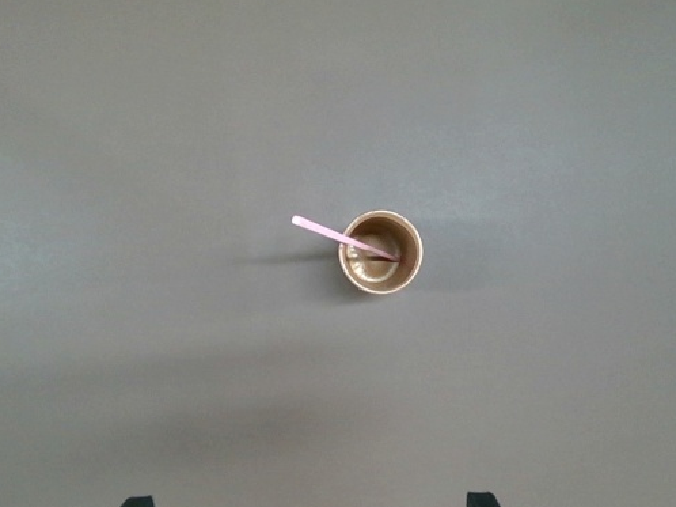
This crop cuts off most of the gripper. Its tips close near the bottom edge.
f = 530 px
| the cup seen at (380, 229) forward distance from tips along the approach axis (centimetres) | 42.4 |
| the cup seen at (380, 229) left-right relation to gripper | right |
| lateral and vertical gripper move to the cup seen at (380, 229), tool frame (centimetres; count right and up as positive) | (5.2, 10.2) |
